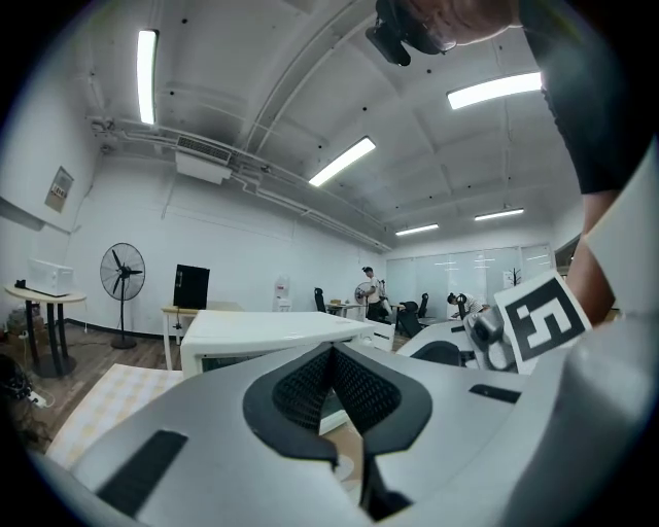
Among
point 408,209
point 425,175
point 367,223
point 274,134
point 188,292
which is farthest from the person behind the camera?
point 367,223

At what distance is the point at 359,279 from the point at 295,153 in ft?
12.24

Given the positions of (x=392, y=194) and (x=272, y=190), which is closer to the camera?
(x=272, y=190)

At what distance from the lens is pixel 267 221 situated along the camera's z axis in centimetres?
313.3

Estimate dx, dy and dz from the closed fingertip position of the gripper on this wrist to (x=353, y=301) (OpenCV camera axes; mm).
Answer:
(731, 1033, 4379)

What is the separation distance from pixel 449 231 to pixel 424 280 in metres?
1.77

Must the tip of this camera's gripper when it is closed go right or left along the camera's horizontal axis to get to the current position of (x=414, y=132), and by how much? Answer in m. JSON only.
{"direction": "right", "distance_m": 1.414}

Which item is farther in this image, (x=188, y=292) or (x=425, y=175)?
(x=425, y=175)

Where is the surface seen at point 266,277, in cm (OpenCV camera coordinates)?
(-127.8, 26.6, 304.6)

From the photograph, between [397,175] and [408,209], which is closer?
[397,175]

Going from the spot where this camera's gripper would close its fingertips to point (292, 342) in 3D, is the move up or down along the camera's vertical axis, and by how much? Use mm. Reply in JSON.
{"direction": "down", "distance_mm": 86}

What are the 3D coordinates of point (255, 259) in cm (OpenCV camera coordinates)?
(-145.5, -9.1, 294.0)

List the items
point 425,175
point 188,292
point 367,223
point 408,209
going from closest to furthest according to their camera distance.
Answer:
point 188,292, point 425,175, point 408,209, point 367,223

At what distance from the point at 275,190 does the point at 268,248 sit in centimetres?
122.1

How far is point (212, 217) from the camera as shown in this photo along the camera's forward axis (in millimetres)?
2440

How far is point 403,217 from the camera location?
469.6 cm

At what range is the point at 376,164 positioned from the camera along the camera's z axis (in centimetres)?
279.4

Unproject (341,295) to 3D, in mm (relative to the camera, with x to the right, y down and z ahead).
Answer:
(349, 871, 4215)

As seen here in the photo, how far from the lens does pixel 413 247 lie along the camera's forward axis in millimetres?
4921

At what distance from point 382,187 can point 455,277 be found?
10.752ft

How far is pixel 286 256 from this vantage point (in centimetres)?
336.2

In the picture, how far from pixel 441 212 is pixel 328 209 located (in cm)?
344.0

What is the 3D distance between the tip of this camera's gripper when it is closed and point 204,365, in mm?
231

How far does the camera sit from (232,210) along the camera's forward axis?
2681 mm

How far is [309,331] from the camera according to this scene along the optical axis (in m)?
0.31

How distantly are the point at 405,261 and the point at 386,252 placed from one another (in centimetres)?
82.5

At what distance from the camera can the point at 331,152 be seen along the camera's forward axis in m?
2.57
